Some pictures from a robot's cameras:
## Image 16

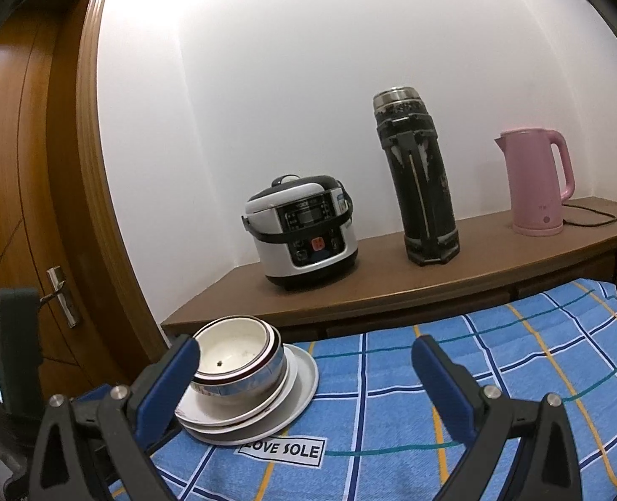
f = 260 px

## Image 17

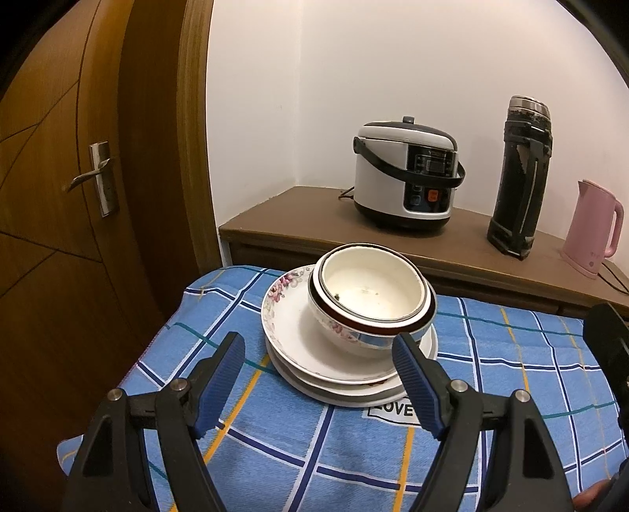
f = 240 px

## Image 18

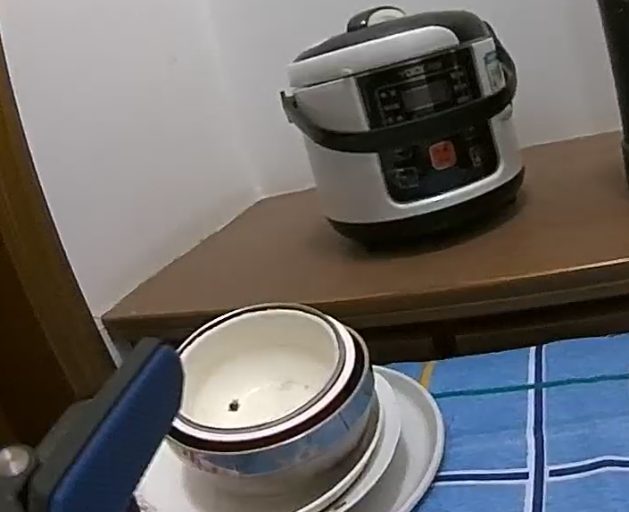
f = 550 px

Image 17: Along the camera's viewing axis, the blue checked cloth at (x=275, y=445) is 16.3 cm out.
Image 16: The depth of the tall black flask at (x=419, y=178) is 38.7 cm.
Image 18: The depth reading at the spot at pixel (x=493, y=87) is 45.8 cm.
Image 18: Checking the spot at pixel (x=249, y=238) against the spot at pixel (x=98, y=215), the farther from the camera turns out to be the spot at pixel (x=249, y=238).
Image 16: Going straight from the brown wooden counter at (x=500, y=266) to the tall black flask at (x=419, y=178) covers 20.1 cm.
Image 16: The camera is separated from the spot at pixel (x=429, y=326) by 33.7 cm.
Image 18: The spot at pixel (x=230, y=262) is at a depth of 63.9 cm.
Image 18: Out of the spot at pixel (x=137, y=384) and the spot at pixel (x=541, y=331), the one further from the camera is the spot at pixel (x=541, y=331).
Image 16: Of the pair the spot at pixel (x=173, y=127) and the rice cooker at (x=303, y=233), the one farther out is the spot at pixel (x=173, y=127).
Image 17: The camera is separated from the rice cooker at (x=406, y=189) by 37.5 cm.
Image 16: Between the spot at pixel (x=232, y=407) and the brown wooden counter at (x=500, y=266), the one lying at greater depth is the brown wooden counter at (x=500, y=266).
